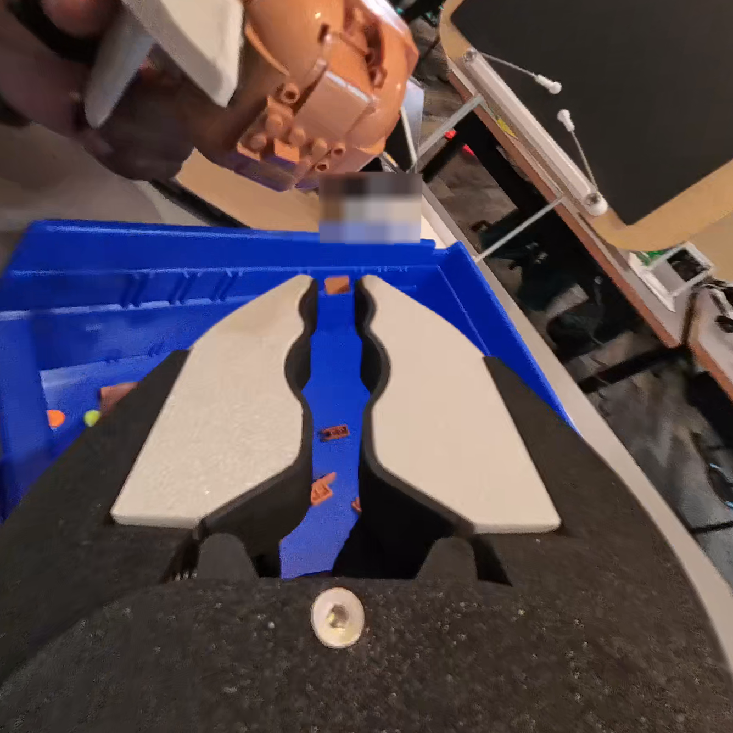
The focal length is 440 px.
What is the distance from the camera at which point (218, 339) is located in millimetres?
97

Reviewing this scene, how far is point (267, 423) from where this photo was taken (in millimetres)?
79

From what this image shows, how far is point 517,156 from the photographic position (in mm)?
1455

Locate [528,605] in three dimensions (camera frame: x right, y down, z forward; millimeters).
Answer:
(18, 27, 57)

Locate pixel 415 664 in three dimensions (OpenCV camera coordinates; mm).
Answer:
(5, 30, 52)

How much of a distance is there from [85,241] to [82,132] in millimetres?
71

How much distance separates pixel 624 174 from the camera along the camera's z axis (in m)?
0.41

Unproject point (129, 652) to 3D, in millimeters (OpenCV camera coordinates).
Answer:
(-25, 29, 50)

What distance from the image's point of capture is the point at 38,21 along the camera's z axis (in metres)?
0.11

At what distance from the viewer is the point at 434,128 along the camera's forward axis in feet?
9.40

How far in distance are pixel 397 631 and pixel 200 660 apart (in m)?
0.02

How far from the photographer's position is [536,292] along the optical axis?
2.22m

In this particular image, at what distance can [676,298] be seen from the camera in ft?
5.67

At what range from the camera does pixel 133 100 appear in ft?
0.52

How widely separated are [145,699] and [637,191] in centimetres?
49.5
